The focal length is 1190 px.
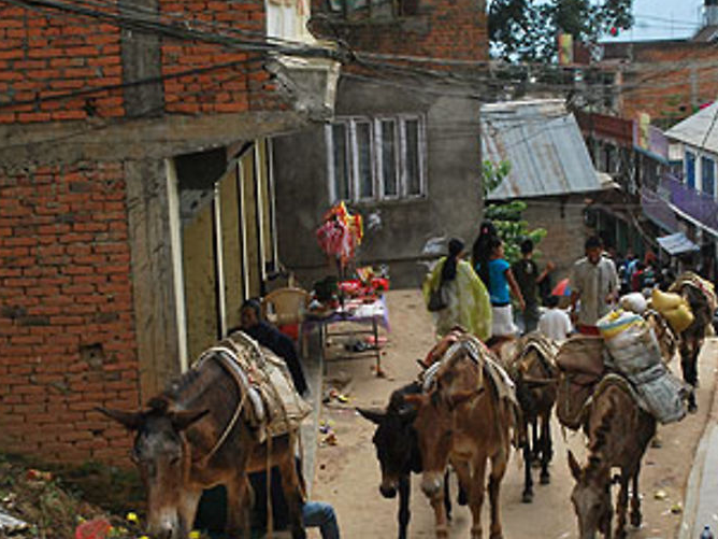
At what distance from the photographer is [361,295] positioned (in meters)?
16.3

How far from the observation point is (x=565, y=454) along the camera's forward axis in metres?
13.5

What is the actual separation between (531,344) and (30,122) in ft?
16.8

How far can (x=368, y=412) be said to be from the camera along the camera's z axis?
942cm

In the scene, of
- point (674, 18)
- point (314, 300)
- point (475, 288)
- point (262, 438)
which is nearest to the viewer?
point (262, 438)

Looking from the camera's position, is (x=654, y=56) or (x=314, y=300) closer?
(x=314, y=300)

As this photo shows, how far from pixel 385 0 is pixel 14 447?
472 inches

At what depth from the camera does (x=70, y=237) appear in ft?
32.9

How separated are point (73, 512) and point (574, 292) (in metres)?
7.20

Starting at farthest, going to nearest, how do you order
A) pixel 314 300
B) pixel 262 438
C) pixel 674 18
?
pixel 674 18, pixel 314 300, pixel 262 438

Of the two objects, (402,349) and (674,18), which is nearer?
(402,349)

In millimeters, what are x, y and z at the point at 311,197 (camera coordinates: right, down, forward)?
(-813, -1225, 20251)

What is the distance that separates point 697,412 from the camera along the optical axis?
591 inches

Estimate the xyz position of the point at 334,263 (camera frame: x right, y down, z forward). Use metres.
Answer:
(-0.38, -0.10, 18.98)

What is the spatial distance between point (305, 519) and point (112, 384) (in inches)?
80.3

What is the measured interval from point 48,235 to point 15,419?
1610mm

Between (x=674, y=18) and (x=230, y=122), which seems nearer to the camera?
(x=230, y=122)

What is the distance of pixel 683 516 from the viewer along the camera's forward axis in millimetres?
10205

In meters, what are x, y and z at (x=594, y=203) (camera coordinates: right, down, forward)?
(7.44, -2.07, 37.40)

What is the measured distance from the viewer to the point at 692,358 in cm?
1495

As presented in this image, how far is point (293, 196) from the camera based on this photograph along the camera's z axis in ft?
66.5

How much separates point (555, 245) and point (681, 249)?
4.28m

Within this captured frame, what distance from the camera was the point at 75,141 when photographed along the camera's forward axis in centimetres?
993
